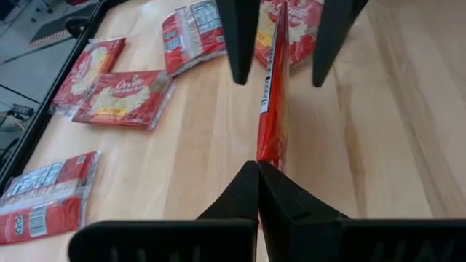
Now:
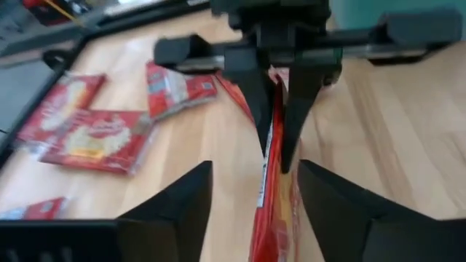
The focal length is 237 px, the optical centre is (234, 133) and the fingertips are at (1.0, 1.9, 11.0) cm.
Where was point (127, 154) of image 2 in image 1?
[147, 110]
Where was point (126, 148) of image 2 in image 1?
[146, 105]
